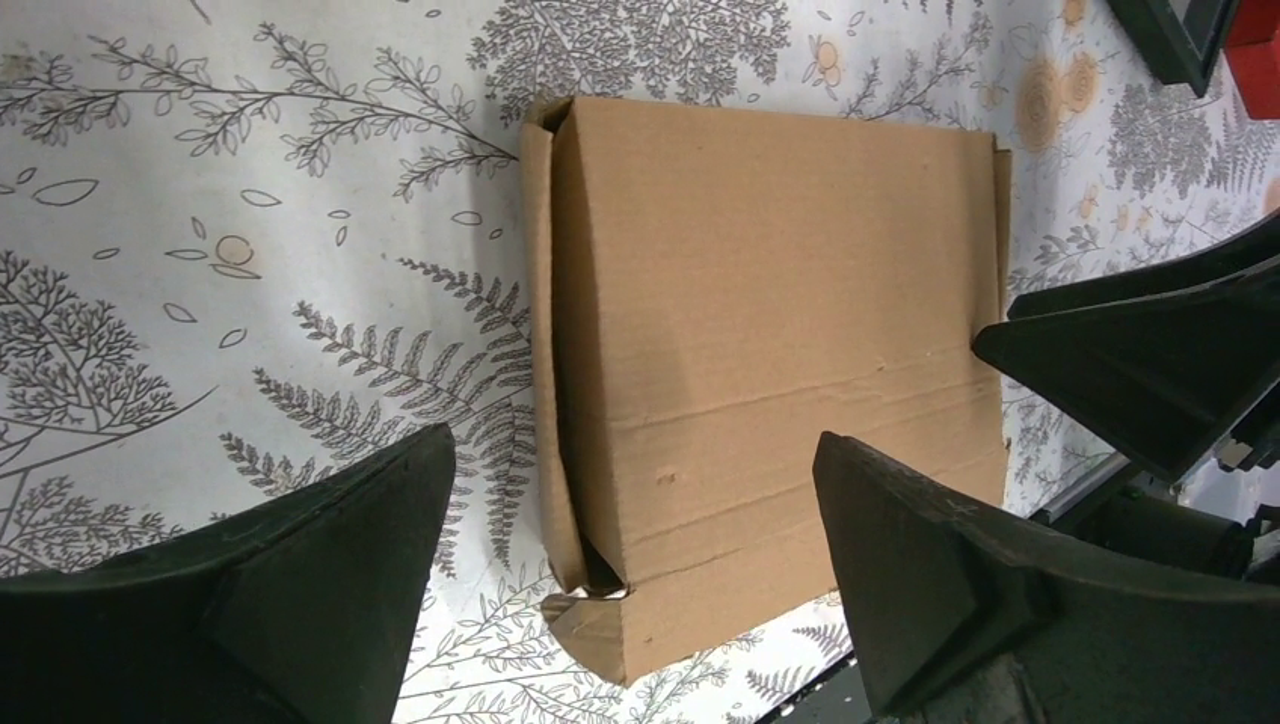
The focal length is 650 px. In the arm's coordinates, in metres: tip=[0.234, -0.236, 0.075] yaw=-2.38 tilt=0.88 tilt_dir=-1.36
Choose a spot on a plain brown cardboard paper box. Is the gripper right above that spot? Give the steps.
Plain brown cardboard paper box: at (766, 249)
Where the gripper would land: (560, 417)
Gap right in the picture: about 0.064 m
Gap up in the picture: about 0.047 m
Picture right, in the arm's axes = (cos(yaw), sin(yaw)) = (cos(-2.38), sin(-2.38)) = (-0.724, -0.690)
Picture up, in the arm's axes = (-sin(yaw), cos(yaw)) = (0.690, -0.724)
Move = gap right * picture right + gap up * picture up = 0.064 * (-0.724, -0.690) + 0.047 * (0.690, -0.724) = (-0.014, -0.078) m
New position = tip + move = (0.234, -0.236) + (-0.014, -0.078) = (0.220, -0.314) m
Distance to move = sqrt((-0.014)^2 + (-0.078)^2) = 0.079 m
Lined up (within 0.02 m)? 0.079 >= 0.02, so no
